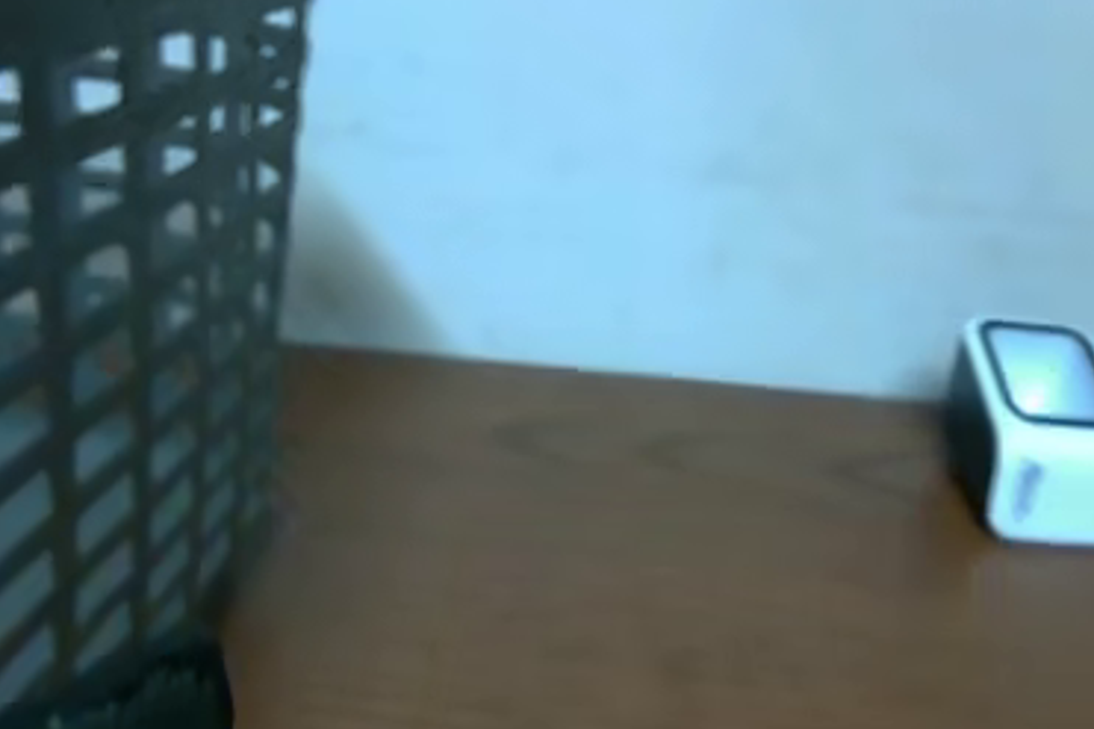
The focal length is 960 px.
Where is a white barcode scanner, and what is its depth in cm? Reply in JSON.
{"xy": [1048, 450], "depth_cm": 49.9}
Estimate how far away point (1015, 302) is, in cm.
63.3
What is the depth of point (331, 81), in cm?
54.3
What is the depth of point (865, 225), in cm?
60.1
